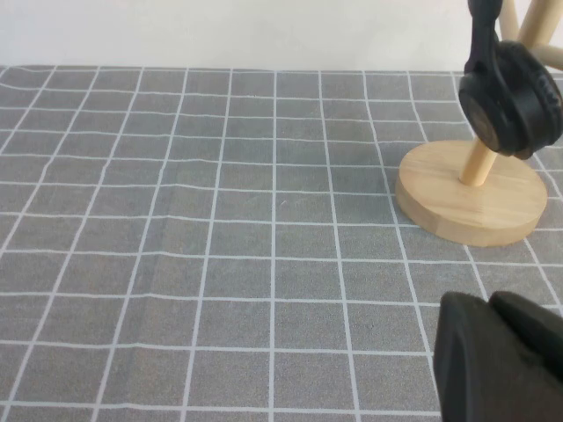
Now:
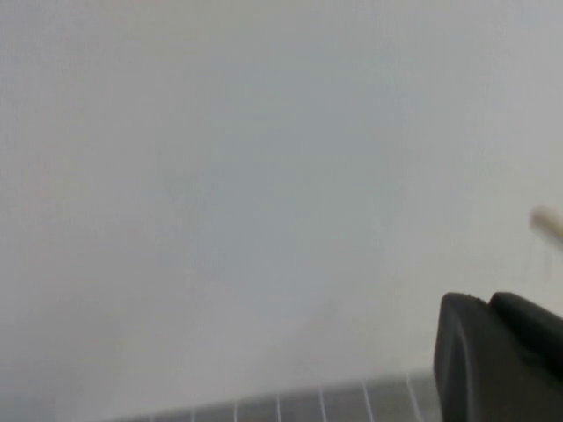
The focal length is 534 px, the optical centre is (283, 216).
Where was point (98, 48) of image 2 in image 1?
out of view
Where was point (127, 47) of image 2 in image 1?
out of view
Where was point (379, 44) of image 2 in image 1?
out of view
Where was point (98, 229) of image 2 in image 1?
out of view
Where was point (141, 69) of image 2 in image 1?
out of view
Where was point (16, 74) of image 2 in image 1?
out of view
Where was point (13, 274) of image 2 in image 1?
out of view
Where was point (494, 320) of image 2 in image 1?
on the gripper
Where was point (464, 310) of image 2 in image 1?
on the gripper
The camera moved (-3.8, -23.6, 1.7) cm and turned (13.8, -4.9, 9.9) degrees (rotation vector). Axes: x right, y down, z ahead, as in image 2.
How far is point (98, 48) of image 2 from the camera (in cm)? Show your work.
Same point in image 1: out of view, so can't triangulate
Depth ≈ 39.9 cm
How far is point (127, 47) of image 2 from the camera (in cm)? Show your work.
Same point in image 1: out of view, so can't triangulate
Depth ≈ 40.0 cm
